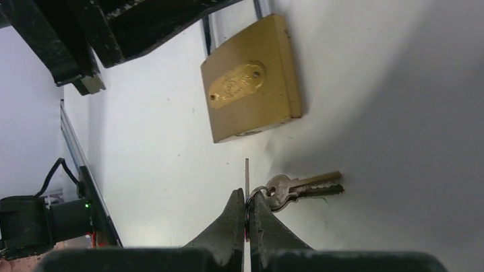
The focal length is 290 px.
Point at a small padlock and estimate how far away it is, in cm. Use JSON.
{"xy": [247, 69], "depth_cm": 14.6}
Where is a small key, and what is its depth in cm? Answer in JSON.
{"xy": [289, 190], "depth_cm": 14.2}
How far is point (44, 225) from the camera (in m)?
0.435
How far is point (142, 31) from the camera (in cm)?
13.8
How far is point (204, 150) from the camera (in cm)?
21.9
